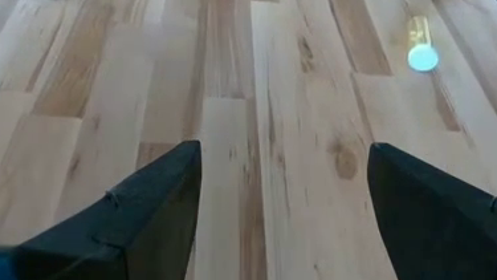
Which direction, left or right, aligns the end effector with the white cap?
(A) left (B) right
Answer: B
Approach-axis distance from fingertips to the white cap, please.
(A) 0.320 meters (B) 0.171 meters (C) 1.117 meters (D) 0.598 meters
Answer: A
